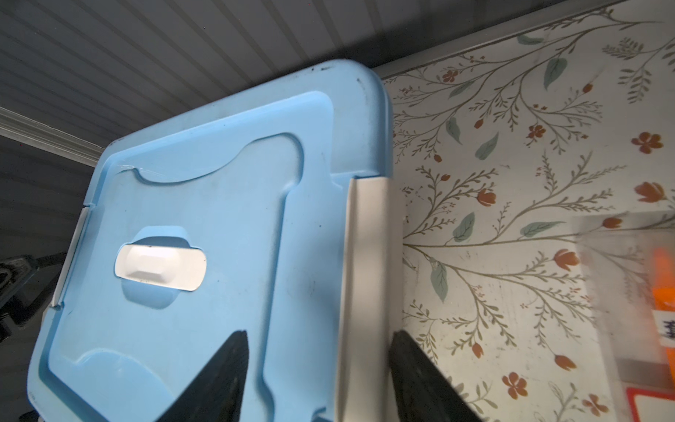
**Question:** For pixel <46, 294> and pixel <365, 79>, whose distance to the camera is larger? Tell me briefly.
**Answer:** Pixel <46, 294> is the farther one.

**Question:** How far away does pixel <233, 101> sit from the point where this was shot, in mm? Tell me briefly.
**Answer:** Roughly 170 mm.

**Question:** Let me know the depth of pixel <424, 171>. I need it in mm. Tell me briefly.
**Answer:** The camera is 288 mm from pixel <424, 171>.

**Question:** i need the depth for pixel <543, 306>
I need it in mm. Tell me briefly.
**Answer:** Looks like 220 mm.

**Question:** Judging from the image, how far is pixel <233, 101> from pixel <365, 79>, in mm? Tell me briefly.
**Answer:** Best guess: 99 mm.

**Question:** How far is pixel <499, 250> from me, looking through this camera, in mm? Tell me briefly.
**Answer:** Looks like 241 mm.

**Question:** Where along the depth axis is pixel <453, 295>, counting from the camera, in mm? Tell me briefly.
**Answer:** I'd say 248 mm.

